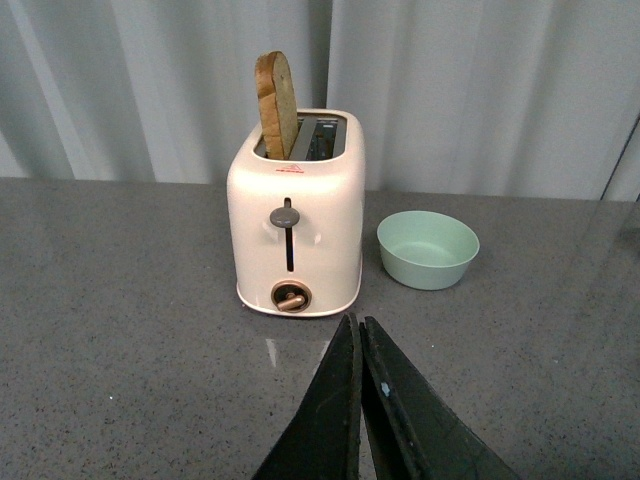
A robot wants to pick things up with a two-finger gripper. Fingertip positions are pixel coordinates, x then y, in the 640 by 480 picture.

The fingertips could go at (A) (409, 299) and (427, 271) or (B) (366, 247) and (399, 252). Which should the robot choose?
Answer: A

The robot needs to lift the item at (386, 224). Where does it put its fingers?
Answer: [[439, 258], [490, 261]]

